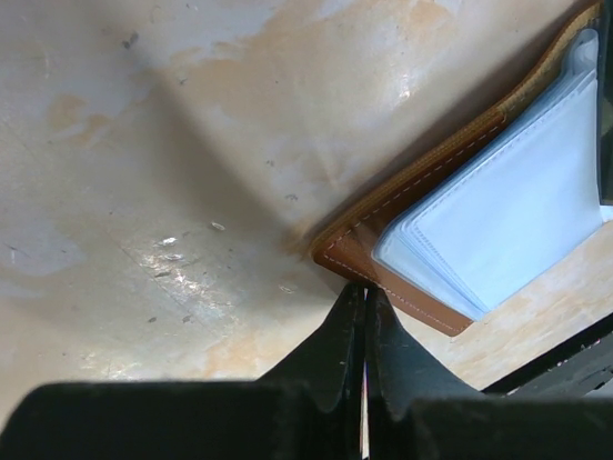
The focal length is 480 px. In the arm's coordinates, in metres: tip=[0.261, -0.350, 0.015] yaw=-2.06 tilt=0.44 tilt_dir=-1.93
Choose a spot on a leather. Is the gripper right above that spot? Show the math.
Leather: at (343, 243)
Going straight down, the gripper lands at: (358, 292)
Error right in the picture ≈ -0.007 m
Error up in the picture ≈ 0.030 m
Picture right, in the arm's axes = (cos(yaw), sin(yaw)) = (cos(-2.06), sin(-2.06)) = (-0.470, -0.883)
Picture up, in the arm's axes = (-sin(yaw), cos(yaw)) = (0.883, -0.470)
Move = error right · picture right + error up · picture up = -0.007 · (-0.470, -0.883) + 0.030 · (0.883, -0.470) = (0.030, -0.008) m
Goal = tip + move = (0.261, -0.350) + (0.030, -0.008) = (0.291, -0.358) m
Length of the move = √(0.030² + (-0.008)²) = 0.031 m
Lined up (within 0.02 m)? 0.031 ≥ 0.02, so no
